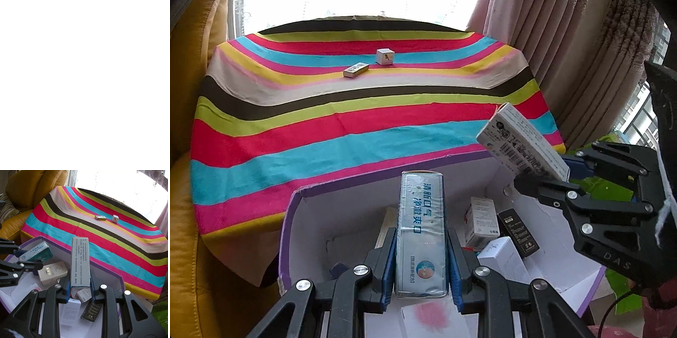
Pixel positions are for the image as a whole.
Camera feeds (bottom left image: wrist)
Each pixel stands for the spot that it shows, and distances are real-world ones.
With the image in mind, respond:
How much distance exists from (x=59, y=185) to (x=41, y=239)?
1.514 ft

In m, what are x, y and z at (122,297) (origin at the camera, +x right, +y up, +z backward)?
(0.039, -0.044, -0.066)

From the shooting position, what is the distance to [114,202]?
517 millimetres

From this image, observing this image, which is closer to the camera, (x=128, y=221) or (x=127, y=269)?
(x=127, y=269)

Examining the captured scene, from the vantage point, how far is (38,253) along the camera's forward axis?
13.2 cm

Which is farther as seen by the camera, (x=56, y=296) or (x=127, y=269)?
(x=127, y=269)

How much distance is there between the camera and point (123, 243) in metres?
0.35

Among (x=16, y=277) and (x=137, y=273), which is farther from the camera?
(x=137, y=273)

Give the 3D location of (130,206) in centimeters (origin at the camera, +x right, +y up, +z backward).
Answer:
(42.6, 42.1, -52.9)

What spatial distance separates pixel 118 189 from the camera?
0.47 metres

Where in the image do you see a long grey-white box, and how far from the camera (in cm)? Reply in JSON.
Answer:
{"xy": [80, 261], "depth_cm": 10.2}

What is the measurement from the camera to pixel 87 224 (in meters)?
0.39

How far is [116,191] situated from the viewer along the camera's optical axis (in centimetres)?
49.4

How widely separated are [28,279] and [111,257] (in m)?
0.31

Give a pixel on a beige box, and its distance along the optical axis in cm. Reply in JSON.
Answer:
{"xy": [52, 272], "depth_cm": 22.0}

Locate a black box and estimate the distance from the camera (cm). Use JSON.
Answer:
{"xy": [91, 310], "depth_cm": 19.1}

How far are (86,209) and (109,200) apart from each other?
234 mm

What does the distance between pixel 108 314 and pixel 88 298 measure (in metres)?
0.19

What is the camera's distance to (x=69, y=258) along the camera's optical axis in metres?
0.24

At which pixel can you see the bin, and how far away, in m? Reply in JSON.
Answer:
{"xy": [121, 280], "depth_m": 0.204}

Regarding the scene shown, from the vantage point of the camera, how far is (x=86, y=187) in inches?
21.97
